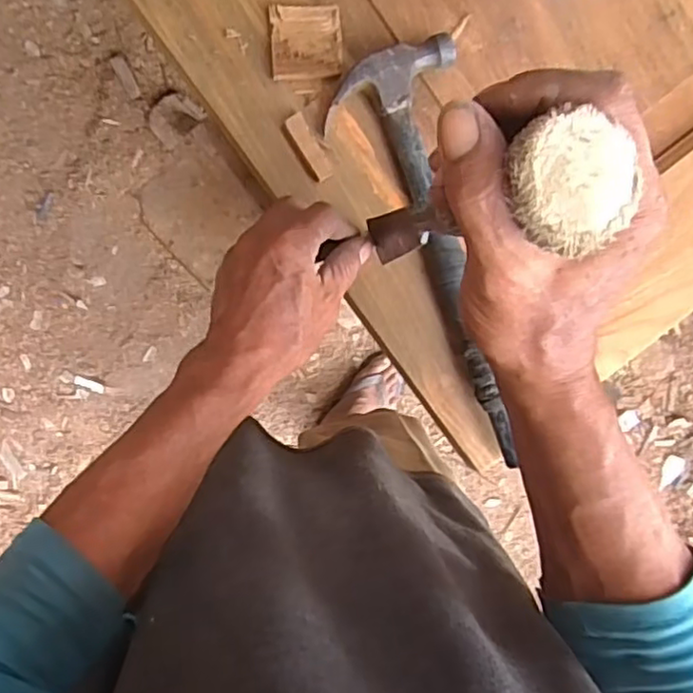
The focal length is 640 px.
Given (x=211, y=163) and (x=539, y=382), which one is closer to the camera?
(x=539, y=382)

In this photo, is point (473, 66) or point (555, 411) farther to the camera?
point (473, 66)

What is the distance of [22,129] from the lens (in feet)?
3.927

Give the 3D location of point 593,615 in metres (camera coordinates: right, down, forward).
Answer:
(0.121, 0.134, 0.324)

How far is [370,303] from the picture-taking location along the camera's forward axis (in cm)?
52.5

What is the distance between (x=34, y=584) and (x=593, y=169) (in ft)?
1.011

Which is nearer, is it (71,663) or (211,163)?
(71,663)

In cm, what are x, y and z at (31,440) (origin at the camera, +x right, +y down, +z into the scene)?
(-61.9, 18.5, 120.1)

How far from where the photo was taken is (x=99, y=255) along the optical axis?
121.7 cm

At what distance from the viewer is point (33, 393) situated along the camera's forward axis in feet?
3.924

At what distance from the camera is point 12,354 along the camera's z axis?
1.187 metres

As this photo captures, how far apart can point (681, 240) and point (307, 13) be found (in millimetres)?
352

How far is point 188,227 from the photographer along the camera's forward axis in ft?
1.724

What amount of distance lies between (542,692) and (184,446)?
0.709 feet

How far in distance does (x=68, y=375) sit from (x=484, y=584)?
41.35 inches

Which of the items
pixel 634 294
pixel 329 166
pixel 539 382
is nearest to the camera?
pixel 539 382

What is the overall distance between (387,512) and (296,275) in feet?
0.515

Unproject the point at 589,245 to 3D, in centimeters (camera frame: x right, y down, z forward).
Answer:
(8.5, -3.5, 24.0)

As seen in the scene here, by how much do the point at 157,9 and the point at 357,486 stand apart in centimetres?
38.1

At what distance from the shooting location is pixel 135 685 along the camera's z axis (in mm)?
260

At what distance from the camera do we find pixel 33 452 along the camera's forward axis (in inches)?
47.41

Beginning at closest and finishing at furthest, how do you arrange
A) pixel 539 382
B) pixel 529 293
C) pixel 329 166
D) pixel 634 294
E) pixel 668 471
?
1. pixel 529 293
2. pixel 539 382
3. pixel 329 166
4. pixel 634 294
5. pixel 668 471

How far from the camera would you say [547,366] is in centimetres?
28.6
